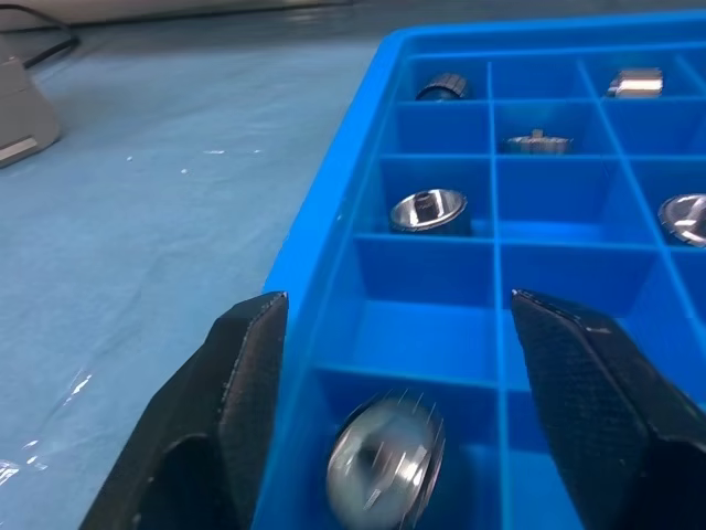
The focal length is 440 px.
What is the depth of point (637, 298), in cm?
14.4
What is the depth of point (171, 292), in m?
0.203
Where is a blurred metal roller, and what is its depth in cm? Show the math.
Position in the image: (386, 462)
Edges: (334, 450), (436, 481)
Size in the image = sqrt((436 - 334)^2 + (481 - 450)^2) = 107 px
Actual size: about 2.6 cm
Depth = focal length * actual size / size in the image = 440 * 2.6 / 107 = 10.7 cm
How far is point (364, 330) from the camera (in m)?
0.169
